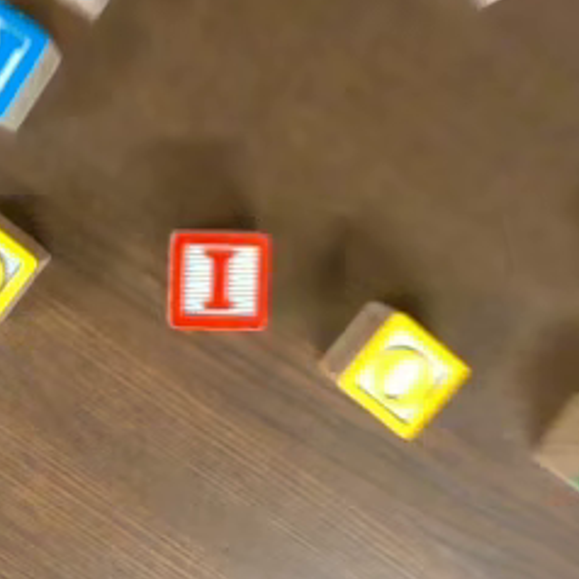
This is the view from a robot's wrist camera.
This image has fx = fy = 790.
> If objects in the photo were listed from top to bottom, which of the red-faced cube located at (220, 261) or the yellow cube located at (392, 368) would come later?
The yellow cube.
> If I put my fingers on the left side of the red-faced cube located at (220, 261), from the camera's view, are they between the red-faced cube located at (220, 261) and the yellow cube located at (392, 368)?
No.
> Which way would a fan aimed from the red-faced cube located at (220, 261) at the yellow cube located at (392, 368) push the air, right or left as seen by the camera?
Right.
